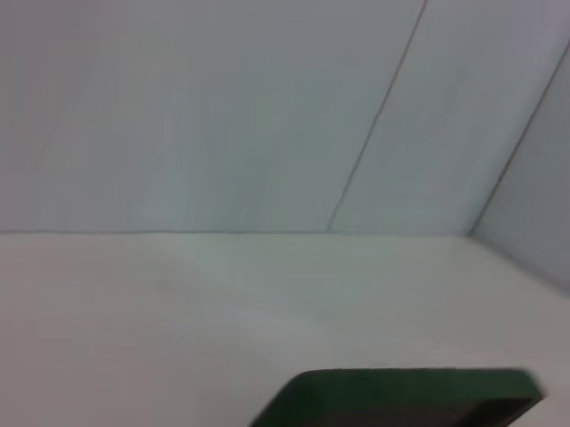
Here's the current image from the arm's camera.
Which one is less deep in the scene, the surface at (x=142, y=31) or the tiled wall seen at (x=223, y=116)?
surface at (x=142, y=31)
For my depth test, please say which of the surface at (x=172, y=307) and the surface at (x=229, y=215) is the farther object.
surface at (x=229, y=215)
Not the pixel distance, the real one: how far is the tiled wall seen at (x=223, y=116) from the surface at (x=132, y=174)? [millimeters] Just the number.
86
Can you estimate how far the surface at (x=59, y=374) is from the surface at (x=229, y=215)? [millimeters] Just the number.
248
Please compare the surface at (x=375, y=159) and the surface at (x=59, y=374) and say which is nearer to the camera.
surface at (x=59, y=374)
